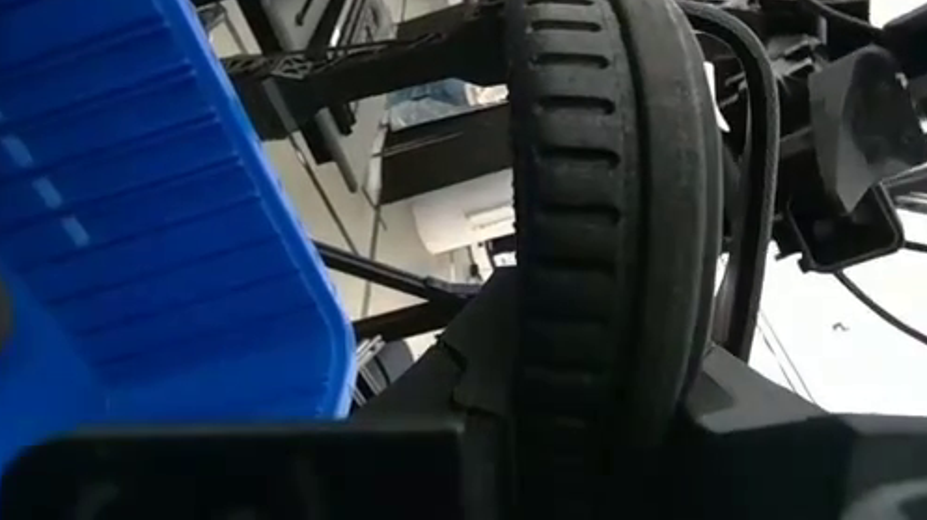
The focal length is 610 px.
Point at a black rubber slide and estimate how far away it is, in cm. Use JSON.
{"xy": [612, 103], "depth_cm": 7.1}
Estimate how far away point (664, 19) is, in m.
0.076
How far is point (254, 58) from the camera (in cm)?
61.9
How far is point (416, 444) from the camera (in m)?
0.035
